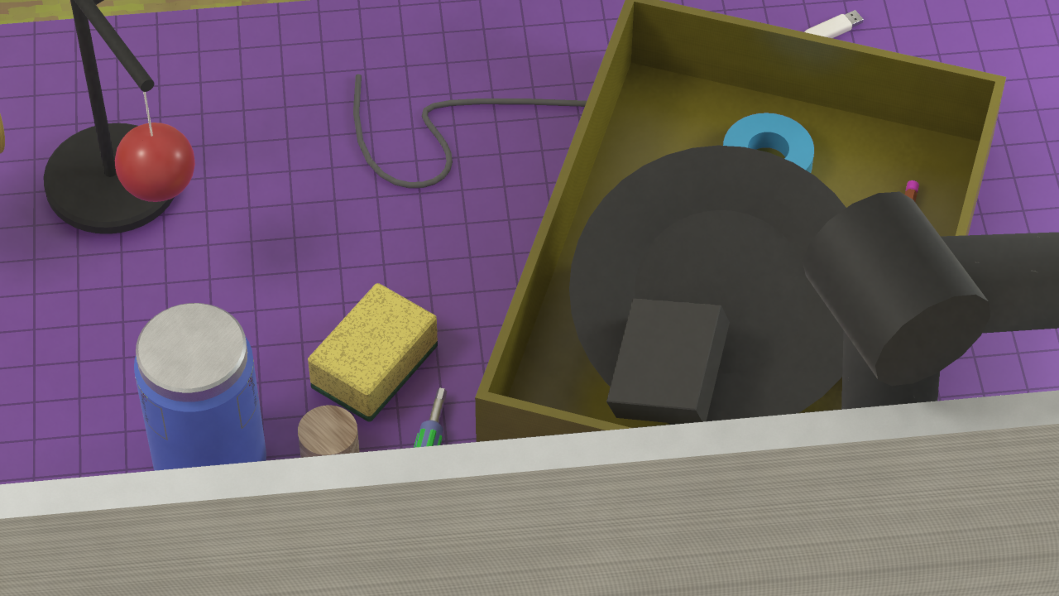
[request] How far away does the sponge @ (373, 352) sit from the point where this was shot? Tell me briefly.
[reply] 1.95 m.
[request] What's the distance to the cylinder @ (328, 432) from the camera position? Tell me briefly.
[reply] It's roughly 1.91 m from the lens.
[request] Tell me the distance between the box @ (668, 362) and the cylinder @ (328, 432). Tell me briefly.
[reply] roughly 0.25 m
[request] Estimate depth: the box @ (668, 362). Tell me briefly.
[reply] That's 1.88 m.
[request] Distance of the spot at pixel (337, 400) from camera < 1 m?
[reply] no
